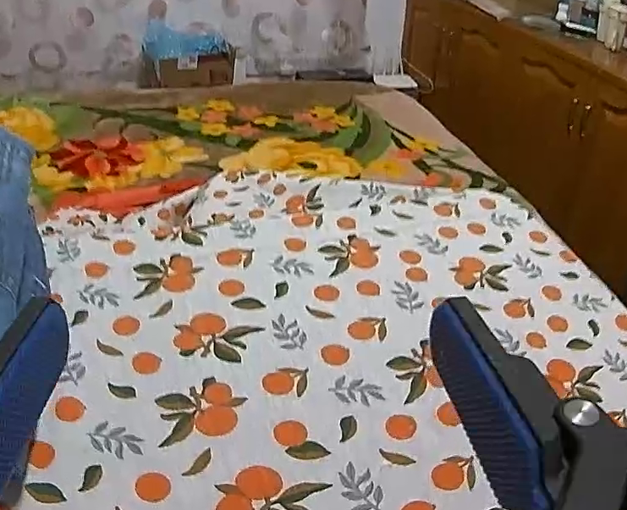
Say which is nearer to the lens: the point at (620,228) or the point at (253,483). point at (253,483)
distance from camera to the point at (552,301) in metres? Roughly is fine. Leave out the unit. 0.43
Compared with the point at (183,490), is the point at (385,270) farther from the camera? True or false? true
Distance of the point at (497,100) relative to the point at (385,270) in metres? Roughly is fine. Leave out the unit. 1.52
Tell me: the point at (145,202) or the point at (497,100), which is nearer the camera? point at (145,202)
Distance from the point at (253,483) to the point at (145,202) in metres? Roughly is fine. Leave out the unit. 0.75
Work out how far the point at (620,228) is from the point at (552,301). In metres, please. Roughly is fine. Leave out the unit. 1.11
